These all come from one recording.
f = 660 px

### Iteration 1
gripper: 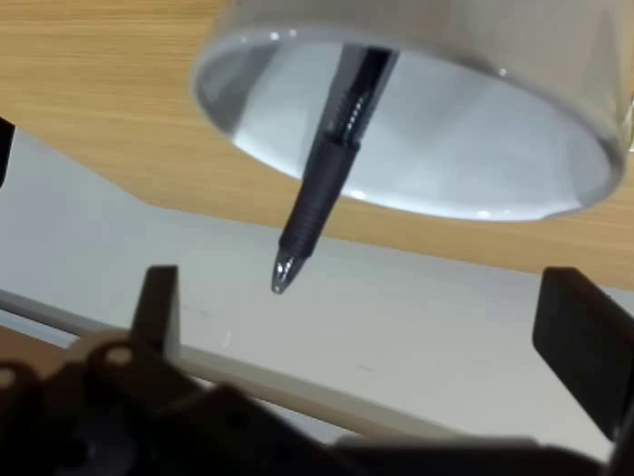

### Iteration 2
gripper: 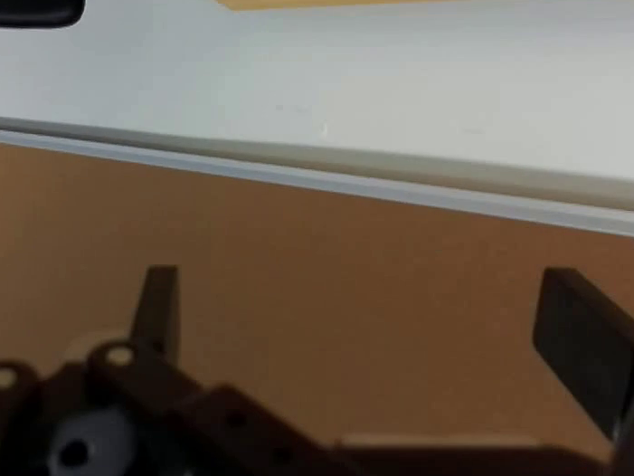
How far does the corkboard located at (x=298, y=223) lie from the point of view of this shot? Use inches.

Around 29.2 in.

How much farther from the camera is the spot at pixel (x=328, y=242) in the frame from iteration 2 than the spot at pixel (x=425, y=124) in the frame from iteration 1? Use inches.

21.0 in.

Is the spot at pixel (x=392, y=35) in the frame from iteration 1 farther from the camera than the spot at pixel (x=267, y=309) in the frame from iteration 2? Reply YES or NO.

NO.

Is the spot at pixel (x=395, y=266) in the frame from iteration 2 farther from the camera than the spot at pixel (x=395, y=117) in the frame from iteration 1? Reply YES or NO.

YES.

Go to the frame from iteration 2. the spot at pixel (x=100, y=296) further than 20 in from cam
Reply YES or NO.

YES.

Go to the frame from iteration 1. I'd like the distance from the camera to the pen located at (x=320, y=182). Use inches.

Around 7.0 in.

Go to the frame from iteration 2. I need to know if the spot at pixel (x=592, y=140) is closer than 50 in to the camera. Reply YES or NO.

YES.

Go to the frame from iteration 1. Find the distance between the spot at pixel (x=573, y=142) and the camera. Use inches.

Around 5.7 in.

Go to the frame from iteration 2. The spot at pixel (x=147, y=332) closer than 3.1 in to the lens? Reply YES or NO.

NO.

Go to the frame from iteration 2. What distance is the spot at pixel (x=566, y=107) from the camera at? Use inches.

Around 24.9 in.

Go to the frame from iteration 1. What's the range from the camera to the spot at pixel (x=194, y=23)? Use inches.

Around 12.5 in.

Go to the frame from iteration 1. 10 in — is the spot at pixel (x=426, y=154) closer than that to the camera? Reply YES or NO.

YES.

